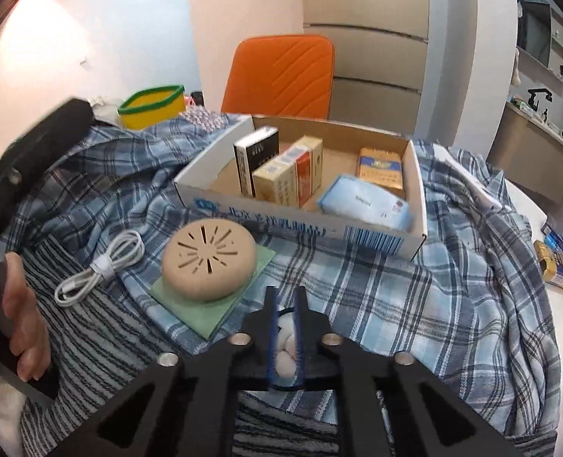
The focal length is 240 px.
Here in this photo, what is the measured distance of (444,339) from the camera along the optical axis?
0.433ft

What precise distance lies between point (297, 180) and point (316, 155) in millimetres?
38

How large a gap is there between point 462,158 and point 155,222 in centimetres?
47.6

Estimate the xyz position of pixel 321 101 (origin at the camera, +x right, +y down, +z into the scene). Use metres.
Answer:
(0.096, -0.313, 0.514)

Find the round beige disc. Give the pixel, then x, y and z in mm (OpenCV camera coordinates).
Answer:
(208, 259), at (-57, 24, 179)

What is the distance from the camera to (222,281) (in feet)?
0.53

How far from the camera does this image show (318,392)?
0.12m

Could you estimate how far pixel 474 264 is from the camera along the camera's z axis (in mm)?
172

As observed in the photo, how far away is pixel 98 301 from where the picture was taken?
13.8cm

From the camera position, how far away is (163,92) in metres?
0.40

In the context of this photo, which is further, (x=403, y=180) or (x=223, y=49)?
(x=223, y=49)

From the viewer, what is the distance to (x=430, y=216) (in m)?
0.23

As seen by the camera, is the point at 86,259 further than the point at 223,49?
No

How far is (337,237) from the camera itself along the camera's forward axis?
0.629ft

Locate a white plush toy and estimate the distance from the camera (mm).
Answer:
[285,341], 145 mm

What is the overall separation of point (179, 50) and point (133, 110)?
3.09 metres

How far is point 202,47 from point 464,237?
1892 millimetres

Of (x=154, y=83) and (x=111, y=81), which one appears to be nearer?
(x=111, y=81)

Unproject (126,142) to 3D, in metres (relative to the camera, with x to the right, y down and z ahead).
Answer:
(-0.205, -0.114, 0.248)
